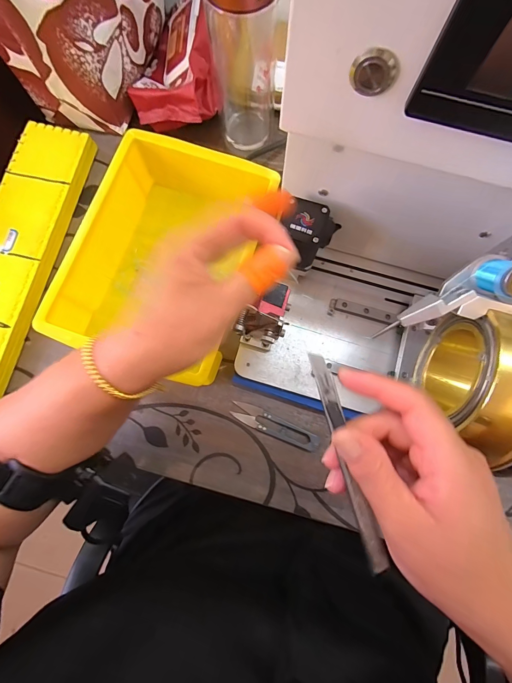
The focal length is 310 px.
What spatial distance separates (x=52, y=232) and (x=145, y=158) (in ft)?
0.47

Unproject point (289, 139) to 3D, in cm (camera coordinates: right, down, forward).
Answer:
(2.7, -16.2, 25.1)

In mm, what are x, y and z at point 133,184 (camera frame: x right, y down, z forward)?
(-144, -185, 371)

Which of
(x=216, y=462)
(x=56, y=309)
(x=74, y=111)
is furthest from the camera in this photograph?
(x=74, y=111)

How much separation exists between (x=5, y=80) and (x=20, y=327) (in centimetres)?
35.5

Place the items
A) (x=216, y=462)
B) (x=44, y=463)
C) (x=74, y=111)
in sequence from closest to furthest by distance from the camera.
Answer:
(x=44, y=463) < (x=216, y=462) < (x=74, y=111)

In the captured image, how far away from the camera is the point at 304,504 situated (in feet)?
1.11

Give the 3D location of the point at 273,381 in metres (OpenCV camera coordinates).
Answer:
(0.020, 0.044, 0.345)

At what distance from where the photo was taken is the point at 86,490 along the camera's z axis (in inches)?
9.24

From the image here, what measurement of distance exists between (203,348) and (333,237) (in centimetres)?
22.8

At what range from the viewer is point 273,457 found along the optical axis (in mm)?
349

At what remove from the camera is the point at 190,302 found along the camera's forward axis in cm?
17.0

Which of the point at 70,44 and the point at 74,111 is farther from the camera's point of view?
the point at 74,111

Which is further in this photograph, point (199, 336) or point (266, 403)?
point (266, 403)

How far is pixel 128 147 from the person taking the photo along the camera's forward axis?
345 millimetres

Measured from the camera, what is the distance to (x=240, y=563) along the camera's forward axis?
10.16 inches

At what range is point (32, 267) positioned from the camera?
1.213 feet

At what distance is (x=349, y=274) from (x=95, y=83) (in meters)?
0.37

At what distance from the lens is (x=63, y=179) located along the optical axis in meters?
0.40

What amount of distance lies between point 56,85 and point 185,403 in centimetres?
40.2

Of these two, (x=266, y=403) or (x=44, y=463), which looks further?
(x=266, y=403)

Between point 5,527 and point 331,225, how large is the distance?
0.36 meters

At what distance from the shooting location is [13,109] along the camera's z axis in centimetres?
45.6
